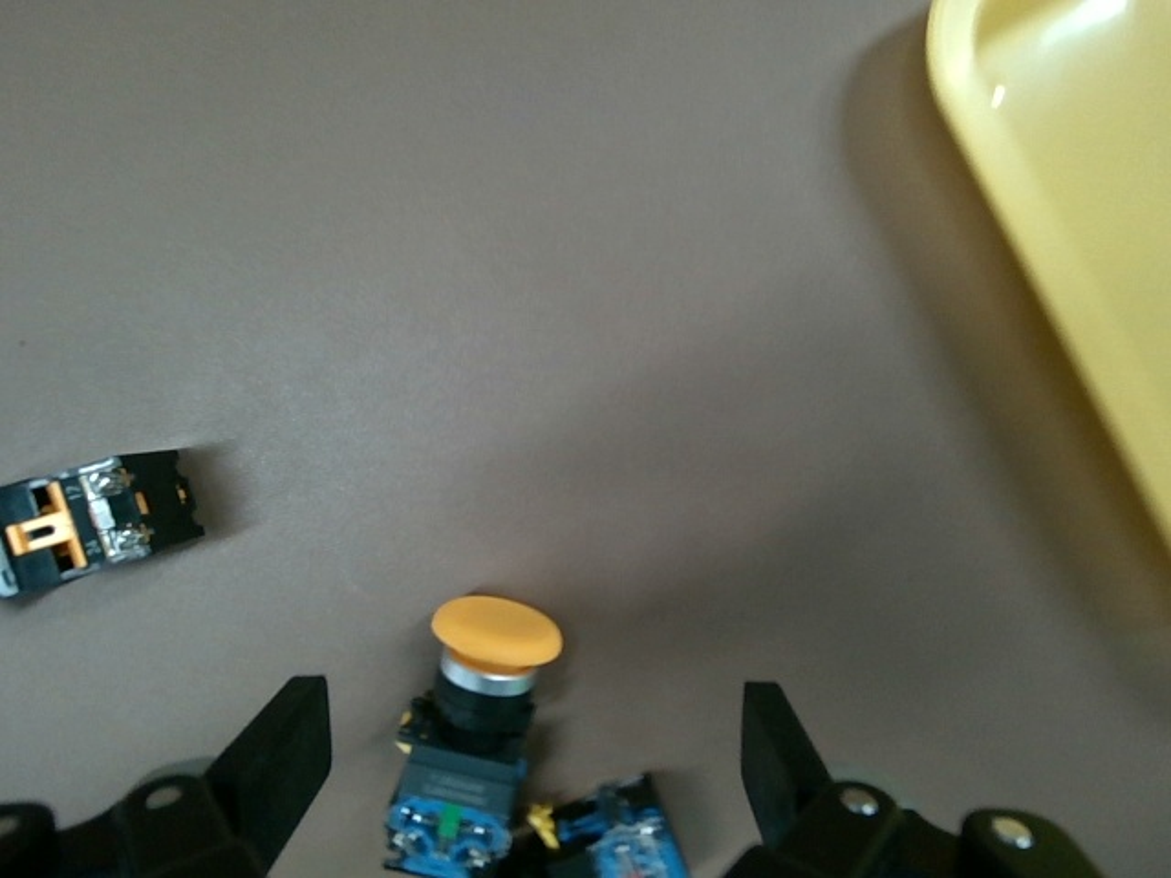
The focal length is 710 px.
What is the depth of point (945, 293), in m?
0.23
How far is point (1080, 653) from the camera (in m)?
0.24
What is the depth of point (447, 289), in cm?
22.5
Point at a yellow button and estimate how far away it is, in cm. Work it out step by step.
Location: (502, 635)
Edge pixels: (432, 621), (561, 647)
Size in pixels = sqrt((561 - 432)^2 + (647 - 621)^2) = 132 px
True size ≈ 3.8 cm
Depth = focal length * true size / size in pixels = 710 * 3.8 / 132 = 20.4 cm
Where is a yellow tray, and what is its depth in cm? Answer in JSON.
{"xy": [1051, 86], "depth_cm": 22.9}
